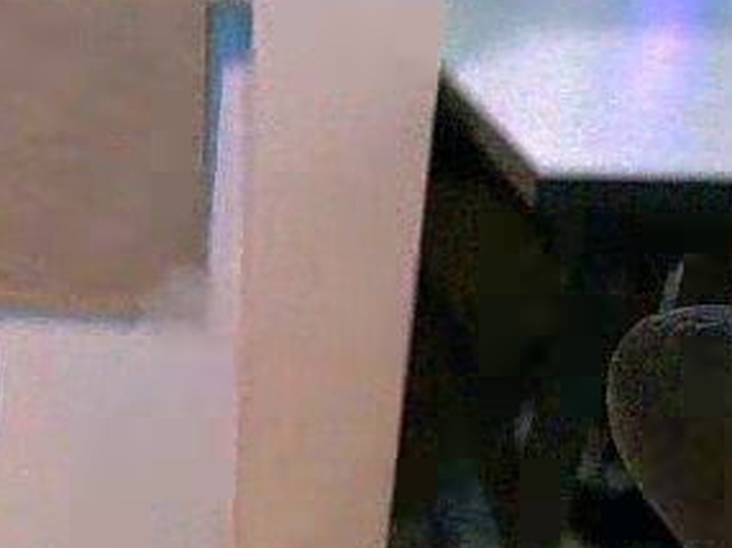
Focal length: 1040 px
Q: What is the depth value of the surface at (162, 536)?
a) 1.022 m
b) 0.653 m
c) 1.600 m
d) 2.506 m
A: b) 0.653 m
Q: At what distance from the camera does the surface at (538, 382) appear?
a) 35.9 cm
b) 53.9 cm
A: b) 53.9 cm
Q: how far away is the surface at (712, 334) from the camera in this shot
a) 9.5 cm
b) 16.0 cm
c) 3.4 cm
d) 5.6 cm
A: a) 9.5 cm
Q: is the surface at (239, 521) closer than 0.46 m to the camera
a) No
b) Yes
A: a) No
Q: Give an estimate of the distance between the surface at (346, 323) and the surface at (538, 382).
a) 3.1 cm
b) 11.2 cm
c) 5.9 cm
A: b) 11.2 cm
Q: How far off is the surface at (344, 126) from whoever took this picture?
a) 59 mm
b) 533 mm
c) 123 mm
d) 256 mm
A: b) 533 mm
